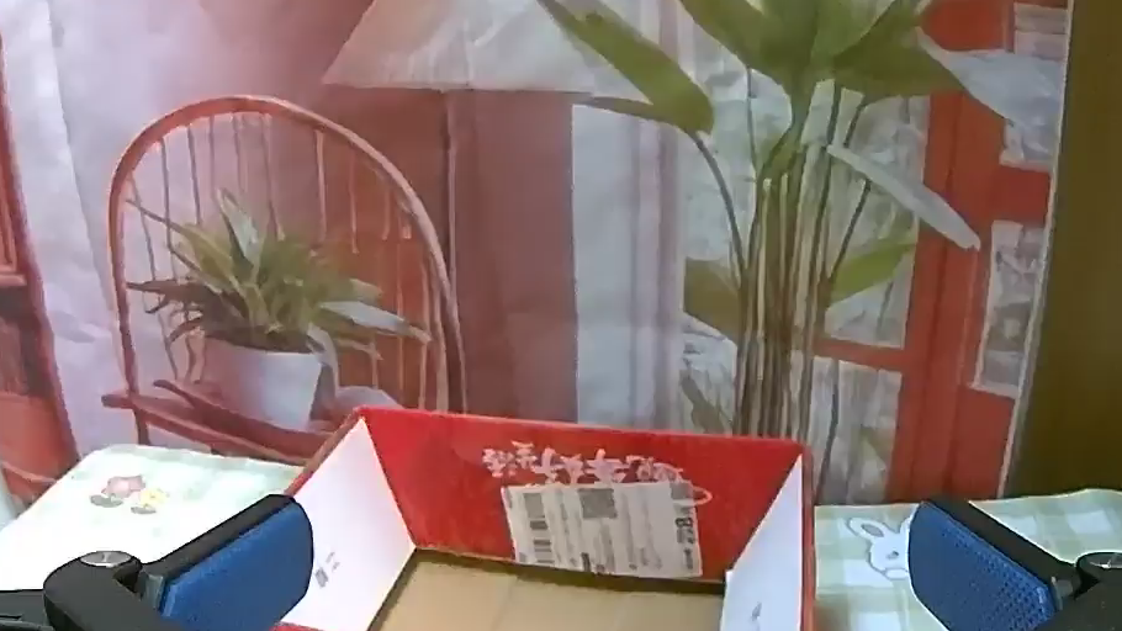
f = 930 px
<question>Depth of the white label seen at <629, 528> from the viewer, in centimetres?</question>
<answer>It's 61.7 centimetres away.</answer>
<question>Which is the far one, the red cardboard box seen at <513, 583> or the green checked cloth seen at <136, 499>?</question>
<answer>The green checked cloth is further.</answer>
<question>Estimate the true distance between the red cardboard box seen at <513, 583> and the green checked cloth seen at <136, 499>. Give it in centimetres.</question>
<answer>About 37.2 centimetres, straight-line.</answer>
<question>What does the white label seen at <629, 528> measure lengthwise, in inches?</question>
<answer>Maybe 5.2 inches.</answer>
